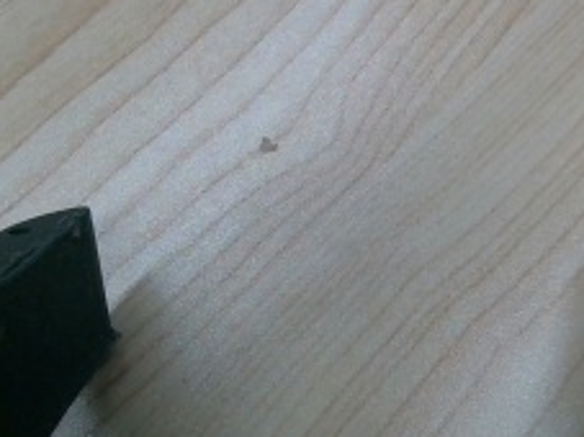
point-to-point distance the surface at (317, 325)–the surface at (451, 178): 4.5 cm
point-to-point distance the surface at (183, 340)–the surface at (500, 235): 7.0 cm
farthest of the surface at (317, 325) and the surface at (407, 26): the surface at (407, 26)
the surface at (451, 178) camera range: 12.4 cm
range to the surface at (500, 235): 11.7 cm
the surface at (351, 83) distance from the surface at (312, 178): 2.8 cm
